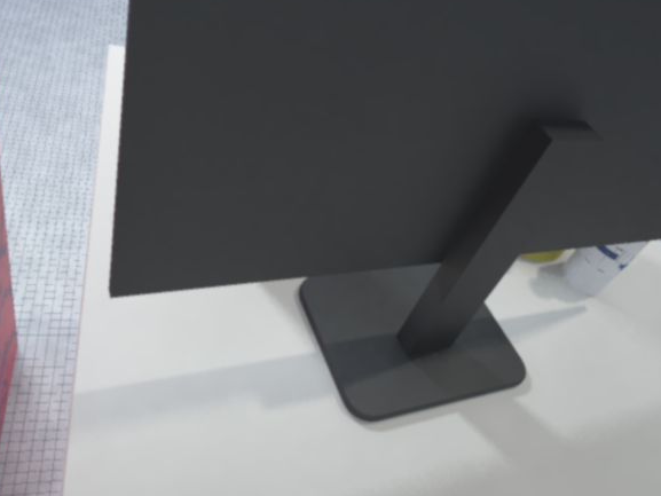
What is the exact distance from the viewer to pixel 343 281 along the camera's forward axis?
635mm

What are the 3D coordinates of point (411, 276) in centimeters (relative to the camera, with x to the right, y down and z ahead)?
(9.3, 3.3, 67.2)

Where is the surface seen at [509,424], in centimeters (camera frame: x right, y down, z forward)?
(17.6, 17.4, 58.1)

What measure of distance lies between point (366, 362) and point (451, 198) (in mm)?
193

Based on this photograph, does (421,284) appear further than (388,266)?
Yes

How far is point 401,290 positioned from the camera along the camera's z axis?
25.67 inches

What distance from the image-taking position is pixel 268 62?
308mm

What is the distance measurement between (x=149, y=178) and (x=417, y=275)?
0.40 metres

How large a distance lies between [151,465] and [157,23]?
33.0 cm

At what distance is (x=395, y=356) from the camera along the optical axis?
0.58 meters

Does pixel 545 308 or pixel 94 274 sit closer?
pixel 94 274

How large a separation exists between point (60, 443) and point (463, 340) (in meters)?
0.93

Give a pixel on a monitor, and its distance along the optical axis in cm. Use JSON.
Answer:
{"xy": [402, 146], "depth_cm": 39.5}

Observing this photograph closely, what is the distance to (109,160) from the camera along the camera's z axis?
671mm

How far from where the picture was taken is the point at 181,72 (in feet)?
0.97

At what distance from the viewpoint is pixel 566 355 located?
0.67 meters

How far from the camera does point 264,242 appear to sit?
417 mm

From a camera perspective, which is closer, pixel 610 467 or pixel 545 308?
pixel 610 467
